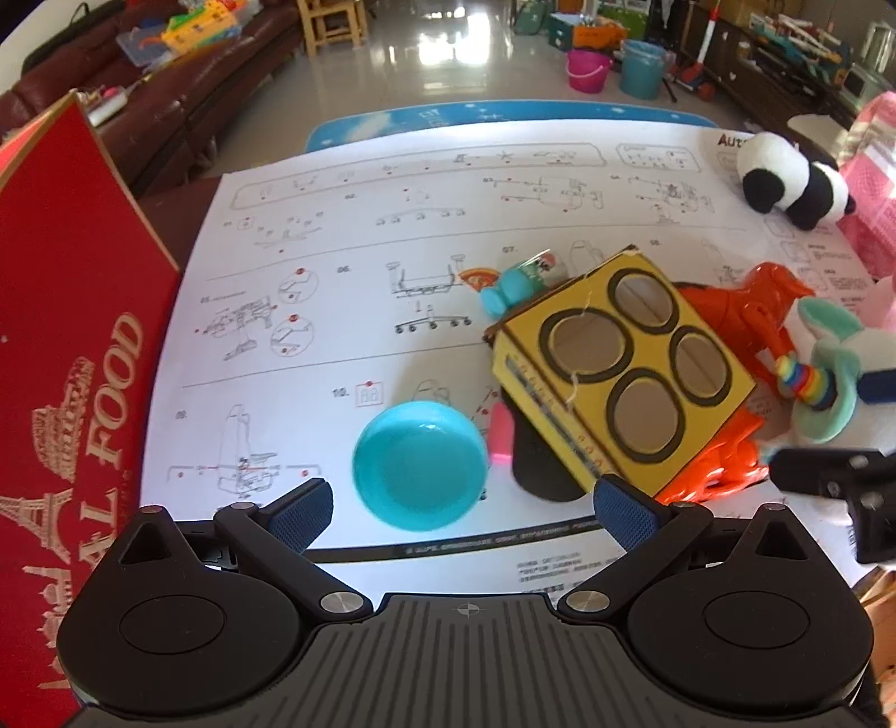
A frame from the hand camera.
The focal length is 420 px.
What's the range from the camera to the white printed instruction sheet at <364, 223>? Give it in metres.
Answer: 0.344
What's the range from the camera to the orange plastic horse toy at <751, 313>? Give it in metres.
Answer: 0.227
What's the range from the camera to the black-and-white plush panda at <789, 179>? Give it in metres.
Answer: 0.309
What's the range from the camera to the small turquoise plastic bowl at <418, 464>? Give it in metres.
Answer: 0.242
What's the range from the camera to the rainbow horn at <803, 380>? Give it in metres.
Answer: 0.182
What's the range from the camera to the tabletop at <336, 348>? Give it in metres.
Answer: 0.285
